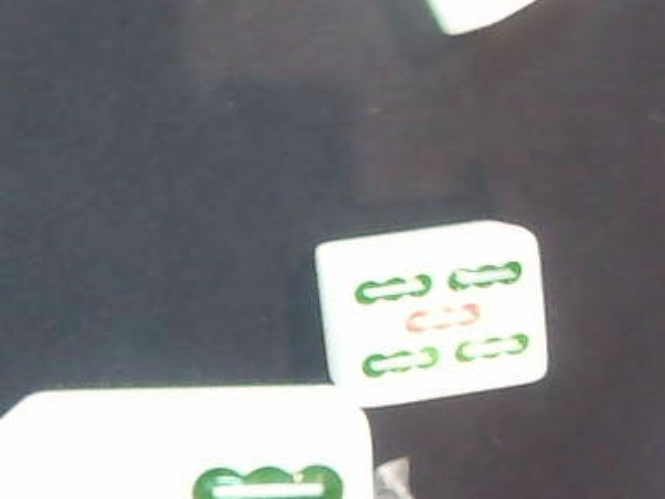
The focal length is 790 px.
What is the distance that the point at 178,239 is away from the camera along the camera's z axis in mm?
176

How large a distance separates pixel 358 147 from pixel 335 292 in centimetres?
3.7

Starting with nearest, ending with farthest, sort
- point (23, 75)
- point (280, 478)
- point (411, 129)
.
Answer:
point (280, 478), point (23, 75), point (411, 129)

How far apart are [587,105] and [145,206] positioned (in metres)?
0.107

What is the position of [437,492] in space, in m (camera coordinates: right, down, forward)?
(0.025, 0.058, 0.199)

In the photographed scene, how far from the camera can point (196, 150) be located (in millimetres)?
174

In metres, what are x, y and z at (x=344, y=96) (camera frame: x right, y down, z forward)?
(0.003, -0.035, 0.180)

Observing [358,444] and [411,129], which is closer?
[358,444]

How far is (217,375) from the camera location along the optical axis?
182 millimetres

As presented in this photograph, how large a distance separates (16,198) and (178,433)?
9.5 centimetres

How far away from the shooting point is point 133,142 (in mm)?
171

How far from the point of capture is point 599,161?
197 millimetres

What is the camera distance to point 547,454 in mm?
205

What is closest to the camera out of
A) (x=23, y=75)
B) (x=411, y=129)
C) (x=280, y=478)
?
(x=280, y=478)

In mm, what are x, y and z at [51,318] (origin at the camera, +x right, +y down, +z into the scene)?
(-62, 15, 172)

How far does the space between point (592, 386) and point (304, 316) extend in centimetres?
7.5

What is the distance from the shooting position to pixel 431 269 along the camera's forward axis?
16.9cm

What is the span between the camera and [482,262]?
0.171m

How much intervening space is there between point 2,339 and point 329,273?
7.3cm

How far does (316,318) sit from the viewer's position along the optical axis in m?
0.186

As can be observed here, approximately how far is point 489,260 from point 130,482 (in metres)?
0.101

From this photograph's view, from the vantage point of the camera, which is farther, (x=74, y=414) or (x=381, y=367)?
(x=381, y=367)

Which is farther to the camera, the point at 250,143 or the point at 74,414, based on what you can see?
the point at 250,143
